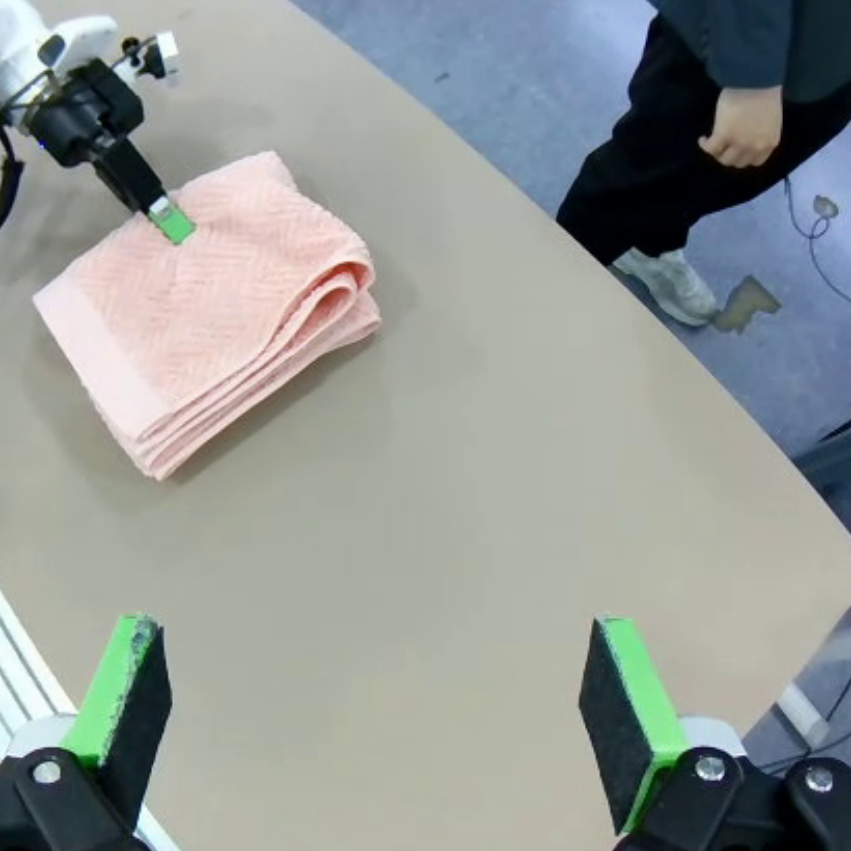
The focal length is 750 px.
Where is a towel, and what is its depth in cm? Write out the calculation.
Location: (177, 337)
Edge pixels: (87, 390), (334, 218)
Span in pixels = √((334 - 87)² + (390 - 218)²) = 301 px
Actual span ≈ 24.2 cm
Depth = focal length × actual span / span in pixels = 750 × 24.2 / 301 = 60.3 cm
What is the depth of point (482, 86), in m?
1.86
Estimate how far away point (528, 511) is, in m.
0.59
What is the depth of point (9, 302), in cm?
67.5
